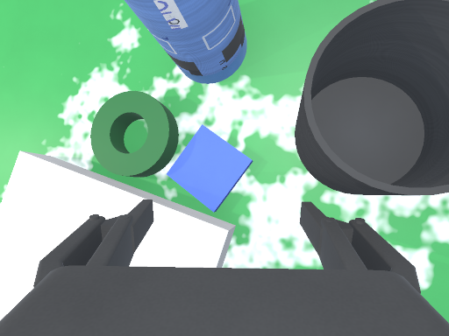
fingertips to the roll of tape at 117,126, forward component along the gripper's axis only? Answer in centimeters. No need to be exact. 6 centimetres
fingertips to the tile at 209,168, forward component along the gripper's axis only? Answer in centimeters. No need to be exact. 4 centimetres
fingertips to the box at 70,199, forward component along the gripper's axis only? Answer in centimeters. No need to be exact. 3 centimetres
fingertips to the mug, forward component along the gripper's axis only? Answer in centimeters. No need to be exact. 4 centimetres
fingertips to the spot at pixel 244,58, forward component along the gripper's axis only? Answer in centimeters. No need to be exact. 7 centimetres
